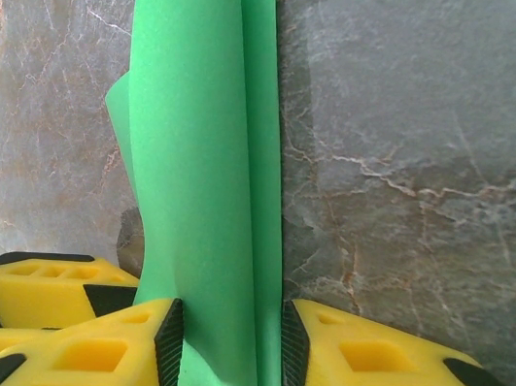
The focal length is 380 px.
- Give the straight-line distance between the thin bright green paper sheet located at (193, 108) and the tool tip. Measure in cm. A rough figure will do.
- 5 cm
